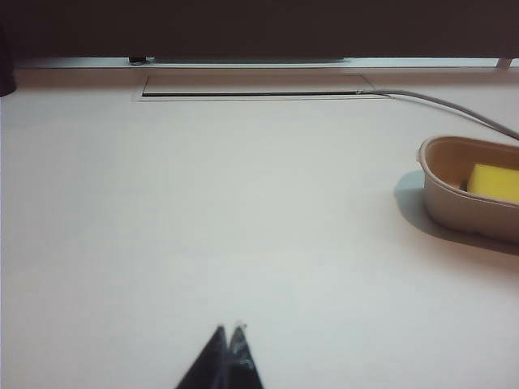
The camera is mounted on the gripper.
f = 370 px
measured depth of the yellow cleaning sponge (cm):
33
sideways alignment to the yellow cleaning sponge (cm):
right by 21
